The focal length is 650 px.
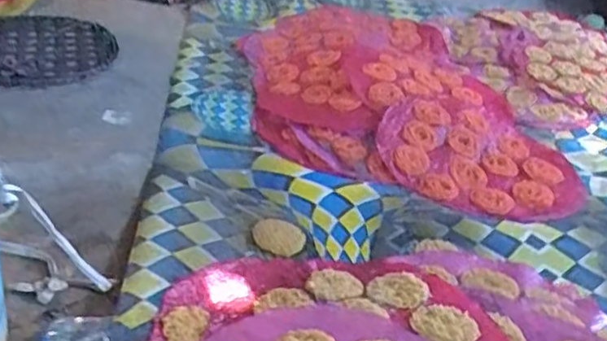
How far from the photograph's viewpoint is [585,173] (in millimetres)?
1203

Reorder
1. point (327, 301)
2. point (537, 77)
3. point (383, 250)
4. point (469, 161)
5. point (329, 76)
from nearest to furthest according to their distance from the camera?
point (327, 301) < point (383, 250) < point (469, 161) < point (329, 76) < point (537, 77)

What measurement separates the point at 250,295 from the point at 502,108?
2.476 feet

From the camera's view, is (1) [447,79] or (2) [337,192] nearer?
(2) [337,192]

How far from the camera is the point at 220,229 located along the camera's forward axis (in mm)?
944

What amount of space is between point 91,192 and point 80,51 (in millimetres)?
492

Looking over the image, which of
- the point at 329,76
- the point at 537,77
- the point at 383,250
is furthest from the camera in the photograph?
the point at 537,77

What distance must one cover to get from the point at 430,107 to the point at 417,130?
8.1 centimetres

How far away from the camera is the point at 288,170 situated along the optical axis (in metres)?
1.081

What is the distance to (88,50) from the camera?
1.394 m

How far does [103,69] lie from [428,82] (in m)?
0.668

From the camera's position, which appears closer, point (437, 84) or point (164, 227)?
point (164, 227)

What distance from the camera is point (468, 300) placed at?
2.748 ft

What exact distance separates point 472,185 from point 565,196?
158mm

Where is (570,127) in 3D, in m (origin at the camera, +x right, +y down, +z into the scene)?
(0.540, -0.087, 1.352)

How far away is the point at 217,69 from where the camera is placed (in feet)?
4.425

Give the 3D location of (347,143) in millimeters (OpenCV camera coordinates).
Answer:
(79, -48, 1167)

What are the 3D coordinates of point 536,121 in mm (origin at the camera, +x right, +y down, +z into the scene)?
(470, -98, 1345)

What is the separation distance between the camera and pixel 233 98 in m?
1.291

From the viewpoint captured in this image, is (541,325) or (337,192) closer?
(541,325)

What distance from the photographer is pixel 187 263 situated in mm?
865

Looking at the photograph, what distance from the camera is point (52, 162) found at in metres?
1.032

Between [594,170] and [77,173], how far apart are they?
914 millimetres
